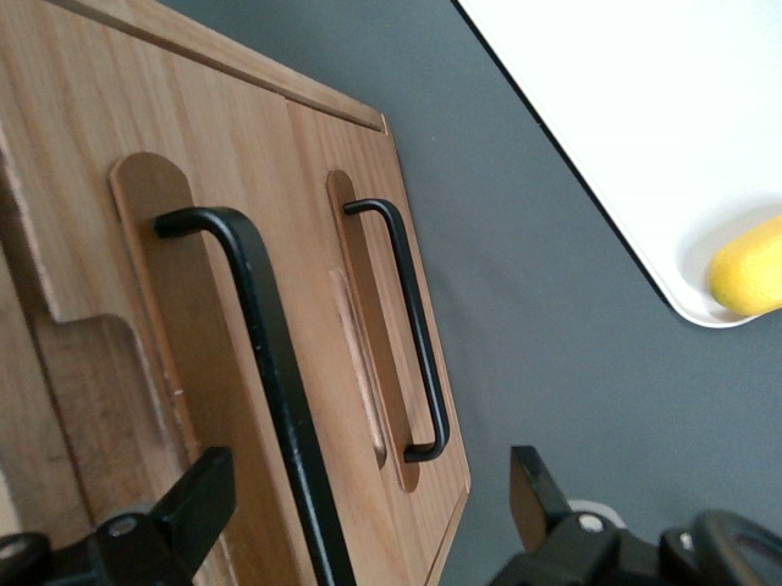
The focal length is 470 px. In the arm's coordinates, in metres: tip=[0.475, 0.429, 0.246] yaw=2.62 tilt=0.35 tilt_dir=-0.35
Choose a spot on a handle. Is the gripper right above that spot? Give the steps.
Handle: pixel (419, 452)
Spot straight below the gripper: (493, 299)
Gap right in the picture ≈ -0.025 m
Gap up in the picture ≈ -0.075 m
Picture right, in the arm's axes = (cos(yaw), sin(yaw)) = (cos(2.62), sin(2.62)) = (-0.867, 0.498)
Picture up, in the arm's axes = (-sin(yaw), cos(yaw)) = (-0.498, -0.867)
Move = gap right × picture right + gap up × picture up = -0.025 × (-0.867, 0.498) + (-0.075) × (-0.498, -0.867) = (0.059, 0.053) m
Goal = tip + move = (0.475, 0.429) + (0.059, 0.053) = (0.534, 0.482) m
Distance to move = √(0.059² + 0.053²) = 0.079 m
Lined up (within 0.02 m)? 0.079 ≥ 0.02, so no
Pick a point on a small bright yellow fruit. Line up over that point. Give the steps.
Small bright yellow fruit: pixel (745, 271)
Spot straight below the gripper: (493, 299)
Gap right in the picture ≈ 0.165 m
Gap up in the picture ≈ 0.036 m
Picture right, in the arm's axes = (cos(yaw), sin(yaw)) = (cos(2.62), sin(2.62)) = (-0.867, 0.498)
Picture up, in the arm's axes = (-sin(yaw), cos(yaw)) = (-0.498, -0.867)
Move = gap right × picture right + gap up × picture up = 0.165 × (-0.867, 0.498) + 0.036 × (-0.498, -0.867) = (-0.161, 0.051) m
Goal = tip + move = (0.475, 0.429) + (-0.161, 0.051) = (0.314, 0.480) m
Distance to move = √((-0.161)² + 0.051²) = 0.169 m
Lined up to begin with (within 0.02 m)? 0.169 ≥ 0.02, so no
